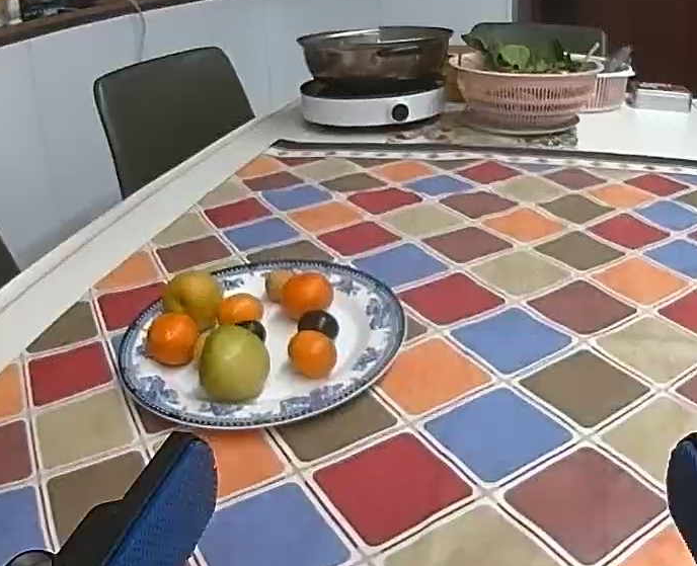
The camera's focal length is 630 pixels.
sensor-to-point (624, 8) distance ... 215 centimeters
sensor-to-point (33, 99) distance ... 117 centimeters
distance from camera to point (499, 78) ... 84 centimeters
point (405, 21) behind point (260, 352) (depth) ... 161 centimeters
